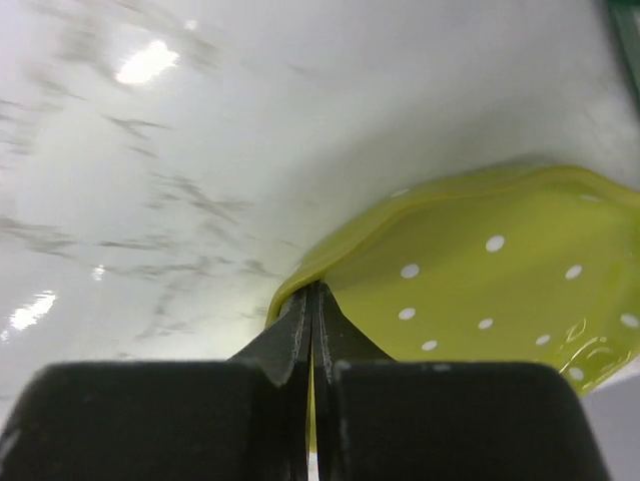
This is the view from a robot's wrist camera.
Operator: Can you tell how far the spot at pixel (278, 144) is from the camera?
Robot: 12.4 centimeters.
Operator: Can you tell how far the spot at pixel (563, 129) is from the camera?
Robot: 13.6 centimeters.
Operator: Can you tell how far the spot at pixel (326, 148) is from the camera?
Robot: 12.7 centimeters.
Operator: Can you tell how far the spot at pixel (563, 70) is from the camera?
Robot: 12.3 centimeters.
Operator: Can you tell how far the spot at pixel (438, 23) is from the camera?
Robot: 10.9 centimeters.
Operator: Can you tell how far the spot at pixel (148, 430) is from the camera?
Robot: 3.1 centimeters.
